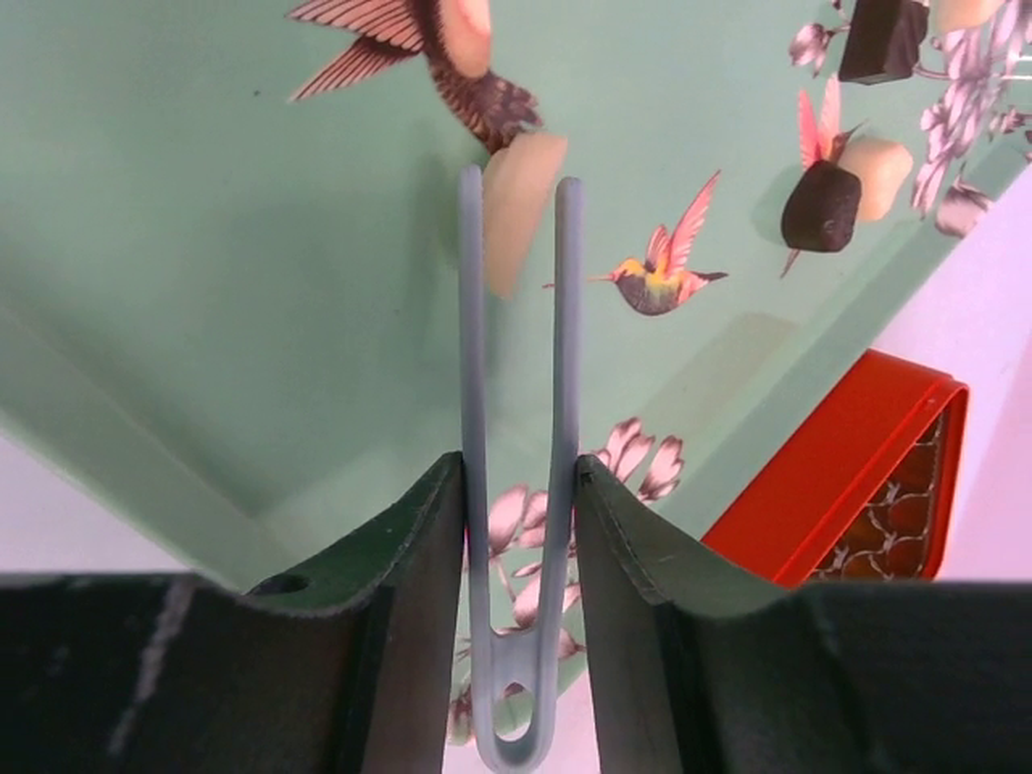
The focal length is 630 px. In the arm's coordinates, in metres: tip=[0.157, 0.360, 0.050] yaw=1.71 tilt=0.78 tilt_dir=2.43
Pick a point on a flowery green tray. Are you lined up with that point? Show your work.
Flowery green tray: pixel (231, 282)
Where the gripper would land if lowered vertically: (450, 416)
Error right in the image ≈ -0.049 m
Error up in the image ≈ 0.044 m
Image right, in the arm's axes = (cos(yaw), sin(yaw)) = (cos(1.71), sin(1.71)) = (-0.139, 0.990)
Image up, in the arm's axes = (-sin(yaw), cos(yaw)) = (-0.990, -0.139)
Move = error right × image right + error up × image up = -0.049 × (-0.139, 0.990) + 0.044 × (-0.990, -0.139) = (-0.037, -0.055) m
New position = tip + move = (0.157, 0.360) + (-0.037, -0.055) = (0.120, 0.305) m
Length of the move = √((-0.037)² + (-0.055)²) = 0.066 m
Lined up (within 0.02 m)? 0.066 ≥ 0.02, so no
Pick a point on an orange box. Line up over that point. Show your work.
Orange box: pixel (850, 500)
Where the gripper would land if lowered vertically: (450, 416)
Error right in the image ≈ 0.151 m
Error up in the image ≈ -0.064 m
Image right, in the arm's axes = (cos(yaw), sin(yaw)) = (cos(1.71), sin(1.71)) = (-0.139, 0.990)
Image up, in the arm's axes = (-sin(yaw), cos(yaw)) = (-0.990, -0.139)
Move = error right × image right + error up × image up = 0.151 × (-0.139, 0.990) + (-0.064) × (-0.990, -0.139) = (0.042, 0.158) m
New position = tip + move = (0.157, 0.360) + (0.042, 0.158) = (0.199, 0.518) m
Length of the move = √(0.042² + 0.158²) = 0.163 m
Lined up before the move (within 0.02 m)? 0.163 ≥ 0.02, so no
